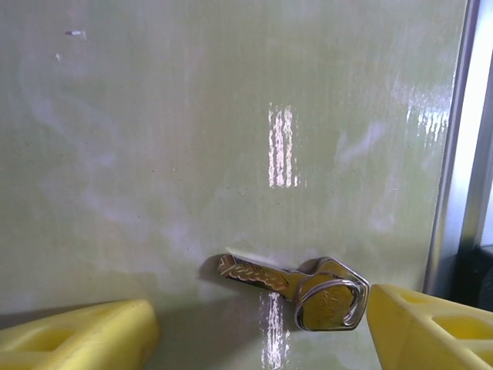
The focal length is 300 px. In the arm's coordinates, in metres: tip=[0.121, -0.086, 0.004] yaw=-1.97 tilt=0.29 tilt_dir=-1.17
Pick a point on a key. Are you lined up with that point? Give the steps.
Key: pixel (296, 287)
Going straight down, the gripper lands at: (252, 299)
Gap right in the picture ≈ 0.014 m
Gap up in the picture ≈ 0.004 m
Picture right, in the arm's axes = (cos(yaw), sin(yaw)) = (cos(-1.97), sin(-1.97)) = (-0.389, -0.921)
Picture up, in the arm's axes = (-sin(yaw), cos(yaw)) = (0.921, -0.389)
Move = gap right × picture right + gap up × picture up = 0.014 × (-0.389, -0.921) + 0.004 × (0.921, -0.389) = (-0.002, -0.014) m
Target = tip + move = (0.121, -0.086) + (-0.002, -0.014) = (0.119, -0.100) m
Length of the move = √((-0.002)² + (-0.014)²) = 0.014 m
Lined up (within 0.02 m)? 0.014 < 0.02, so yes
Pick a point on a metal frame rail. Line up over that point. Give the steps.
Metal frame rail: pixel (462, 154)
Going straight down, the gripper lands at: (252, 299)
Gap right in the picture ≈ 0.076 m
Gap up in the picture ≈ 0.042 m
Picture right, in the arm's axes = (cos(yaw), sin(yaw)) = (cos(-1.97), sin(-1.97)) = (-0.389, -0.921)
Picture up, in the arm's axes = (-sin(yaw), cos(yaw)) = (0.921, -0.389)
Move = gap right × picture right + gap up × picture up = 0.076 × (-0.389, -0.921) + 0.042 × (0.921, -0.389) = (0.009, -0.086) m
Target = tip + move = (0.121, -0.086) + (0.009, -0.086) = (0.130, -0.172) m
Length of the move = √(0.009² + (-0.086)²) = 0.086 m
Lined up before moving (within 0.02 m)? 0.086 ≥ 0.02, so no
